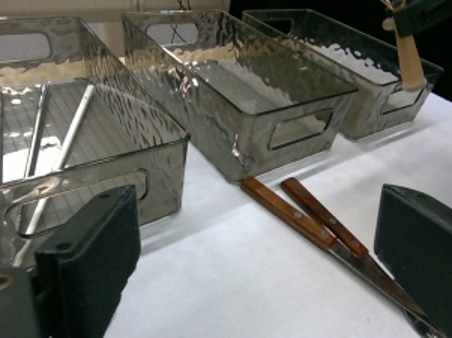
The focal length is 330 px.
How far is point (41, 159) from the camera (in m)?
0.290
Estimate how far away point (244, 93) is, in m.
0.451
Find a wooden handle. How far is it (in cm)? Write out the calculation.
Pixel: (293, 187)
Endpoints: (285, 180), (363, 256)
Size in pixels = sqrt((363 - 285)^2 + (256 - 180)^2) = 109 px
Actual size: about 9.7 cm
Depth = focal length * actual size / size in pixels = 330 * 9.7 / 109 = 29.4 cm
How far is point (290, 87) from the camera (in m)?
0.411
